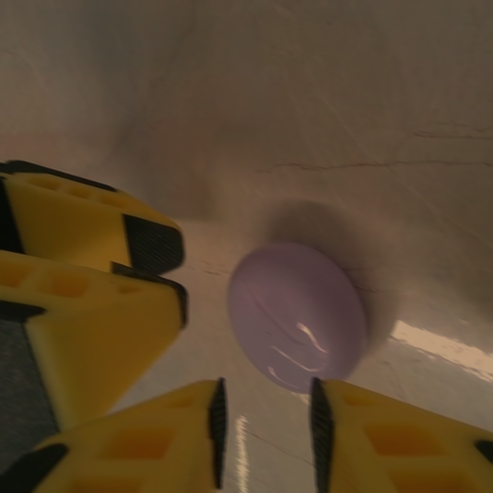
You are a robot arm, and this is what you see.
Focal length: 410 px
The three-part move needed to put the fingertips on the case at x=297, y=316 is 9 mm to the right, 4 mm up and 27 mm forward.
